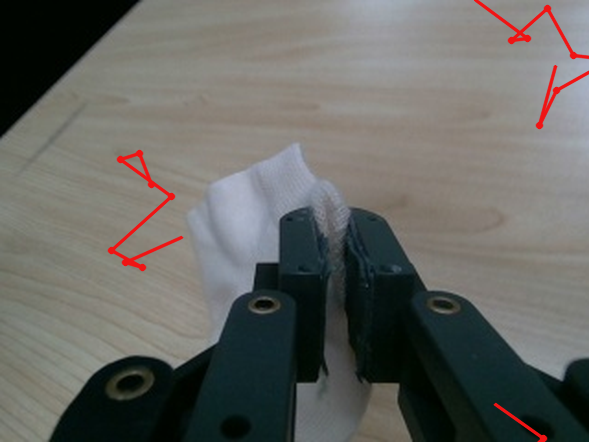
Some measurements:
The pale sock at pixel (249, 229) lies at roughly 14 centimetres from the camera.
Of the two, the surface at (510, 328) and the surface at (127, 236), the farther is the surface at (127, 236).
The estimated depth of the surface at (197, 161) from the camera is 26 centimetres.
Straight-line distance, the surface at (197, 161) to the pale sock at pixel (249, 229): 14 centimetres.
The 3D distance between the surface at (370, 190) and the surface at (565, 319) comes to 10 centimetres.
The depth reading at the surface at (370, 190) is 20 centimetres.
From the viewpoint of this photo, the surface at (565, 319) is 14 centimetres away.
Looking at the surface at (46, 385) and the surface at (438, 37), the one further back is the surface at (438, 37).
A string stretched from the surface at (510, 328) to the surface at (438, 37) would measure 19 centimetres.
